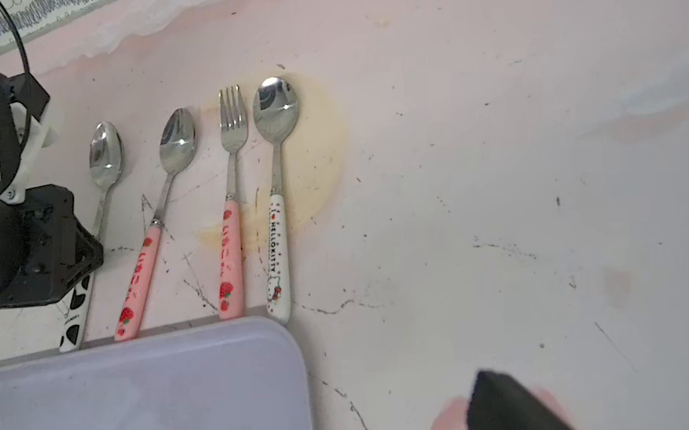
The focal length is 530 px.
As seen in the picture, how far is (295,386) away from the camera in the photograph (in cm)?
33.0

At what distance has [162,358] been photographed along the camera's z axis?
35.5 centimetres

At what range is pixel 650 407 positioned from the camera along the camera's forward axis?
0.975 ft

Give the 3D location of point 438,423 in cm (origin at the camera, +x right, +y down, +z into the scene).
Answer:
(4.3, 9.5, 31.2)

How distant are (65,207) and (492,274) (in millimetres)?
256

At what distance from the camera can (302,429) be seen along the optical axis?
0.32m

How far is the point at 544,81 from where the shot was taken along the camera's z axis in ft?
1.23

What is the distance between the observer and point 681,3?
0.37 metres

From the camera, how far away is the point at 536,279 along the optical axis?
329 millimetres

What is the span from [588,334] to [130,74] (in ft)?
1.35

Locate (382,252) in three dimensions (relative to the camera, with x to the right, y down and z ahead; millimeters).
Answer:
(20, 19, 353)

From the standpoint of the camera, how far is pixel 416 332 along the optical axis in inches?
13.03

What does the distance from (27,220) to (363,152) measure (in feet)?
0.75

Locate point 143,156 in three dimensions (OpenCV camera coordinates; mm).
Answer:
(-175, -46, 436)

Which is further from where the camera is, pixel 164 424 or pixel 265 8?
pixel 265 8

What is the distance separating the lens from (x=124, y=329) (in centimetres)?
36.0

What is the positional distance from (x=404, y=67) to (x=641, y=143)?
14.8 cm

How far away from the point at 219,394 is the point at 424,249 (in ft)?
0.49

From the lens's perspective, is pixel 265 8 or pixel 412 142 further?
pixel 265 8

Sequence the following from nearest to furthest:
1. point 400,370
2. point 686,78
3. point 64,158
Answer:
point 400,370 < point 686,78 < point 64,158

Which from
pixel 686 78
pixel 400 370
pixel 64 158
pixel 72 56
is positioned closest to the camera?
pixel 400 370

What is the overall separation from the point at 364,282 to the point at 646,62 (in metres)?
0.21

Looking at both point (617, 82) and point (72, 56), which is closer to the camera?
point (617, 82)
